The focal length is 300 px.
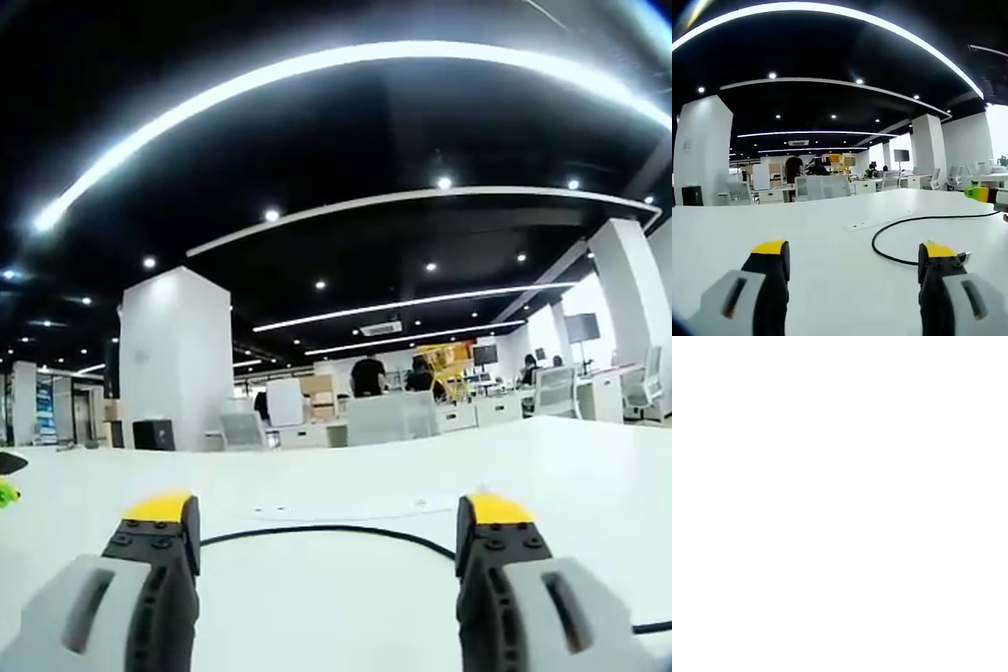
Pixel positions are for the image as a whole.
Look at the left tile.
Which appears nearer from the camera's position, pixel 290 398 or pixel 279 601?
pixel 279 601

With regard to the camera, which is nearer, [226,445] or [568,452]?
[568,452]

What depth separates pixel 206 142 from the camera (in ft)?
6.044

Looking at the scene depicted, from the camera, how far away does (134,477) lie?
0.564 m

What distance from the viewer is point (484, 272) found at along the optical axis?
4565 millimetres

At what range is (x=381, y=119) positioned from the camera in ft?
6.185

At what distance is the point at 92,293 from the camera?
10.494ft

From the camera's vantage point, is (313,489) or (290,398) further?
(290,398)

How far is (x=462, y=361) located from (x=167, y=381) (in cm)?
283.6

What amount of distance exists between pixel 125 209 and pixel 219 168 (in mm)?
1089

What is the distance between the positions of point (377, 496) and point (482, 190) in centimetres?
296.1

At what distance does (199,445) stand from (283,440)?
1.015 metres

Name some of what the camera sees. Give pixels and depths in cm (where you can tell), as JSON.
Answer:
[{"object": "cable", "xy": [325, 528]}, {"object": "strip", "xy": [294, 514], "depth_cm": 35.5}]

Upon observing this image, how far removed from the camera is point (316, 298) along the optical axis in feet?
16.499

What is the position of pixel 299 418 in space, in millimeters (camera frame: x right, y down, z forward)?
(-299, 701, 2406)

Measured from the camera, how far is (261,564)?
212mm

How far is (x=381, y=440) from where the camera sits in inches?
54.19

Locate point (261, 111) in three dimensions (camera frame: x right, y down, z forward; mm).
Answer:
(-535, -1698, 1687)
